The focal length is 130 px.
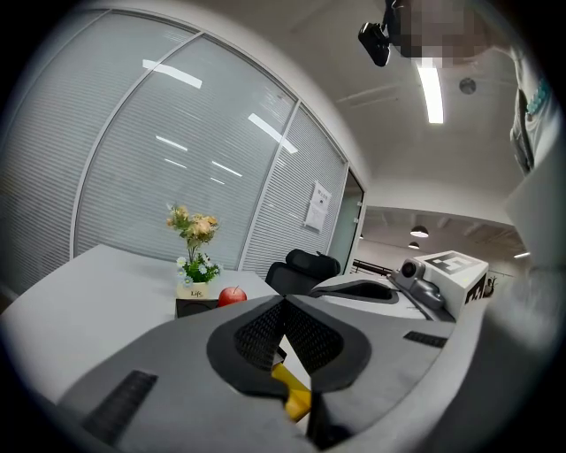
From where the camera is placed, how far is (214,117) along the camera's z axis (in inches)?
26.16

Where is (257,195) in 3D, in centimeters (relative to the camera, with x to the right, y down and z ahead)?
(-19.6, -22.7, 96.1)

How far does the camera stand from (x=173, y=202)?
625 millimetres

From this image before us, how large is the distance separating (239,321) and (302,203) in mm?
1261

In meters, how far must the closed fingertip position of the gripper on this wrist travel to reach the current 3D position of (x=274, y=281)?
0.845

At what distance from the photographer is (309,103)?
1.148 meters

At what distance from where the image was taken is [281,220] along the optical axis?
1.140 metres

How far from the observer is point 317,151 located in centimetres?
132.6

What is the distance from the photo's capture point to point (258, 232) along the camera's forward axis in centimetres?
100.8

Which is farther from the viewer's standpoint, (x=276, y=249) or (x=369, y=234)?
(x=369, y=234)

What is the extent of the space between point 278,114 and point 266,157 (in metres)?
0.446

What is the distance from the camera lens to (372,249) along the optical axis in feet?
14.942

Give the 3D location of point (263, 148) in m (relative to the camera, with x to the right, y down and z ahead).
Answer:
(-0.156, -0.601, 0.930)

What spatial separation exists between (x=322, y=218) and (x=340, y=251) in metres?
1.193

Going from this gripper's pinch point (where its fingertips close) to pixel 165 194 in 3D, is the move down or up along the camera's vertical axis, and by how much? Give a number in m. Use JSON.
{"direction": "up", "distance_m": 0.235}

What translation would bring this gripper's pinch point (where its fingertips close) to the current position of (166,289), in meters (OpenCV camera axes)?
(-0.468, 0.194, 0.283)

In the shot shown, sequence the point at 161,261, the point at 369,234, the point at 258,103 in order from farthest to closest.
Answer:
the point at 369,234 → the point at 258,103 → the point at 161,261

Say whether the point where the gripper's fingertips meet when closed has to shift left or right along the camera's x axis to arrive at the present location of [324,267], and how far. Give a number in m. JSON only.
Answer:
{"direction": "right", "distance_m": 0.255}

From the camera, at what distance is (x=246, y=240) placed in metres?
0.930

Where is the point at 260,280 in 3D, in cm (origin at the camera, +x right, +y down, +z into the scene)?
(-16.3, 36.3, 86.4)

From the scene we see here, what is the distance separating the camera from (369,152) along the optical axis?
7.547ft

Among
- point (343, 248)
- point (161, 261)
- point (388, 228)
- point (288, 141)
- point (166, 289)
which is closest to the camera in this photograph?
point (166, 289)

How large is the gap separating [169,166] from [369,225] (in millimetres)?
5204

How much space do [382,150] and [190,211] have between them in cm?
366.8

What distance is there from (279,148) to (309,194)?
0.536 m

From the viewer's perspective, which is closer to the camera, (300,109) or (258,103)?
(258,103)

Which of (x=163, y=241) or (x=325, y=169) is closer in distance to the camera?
(x=163, y=241)
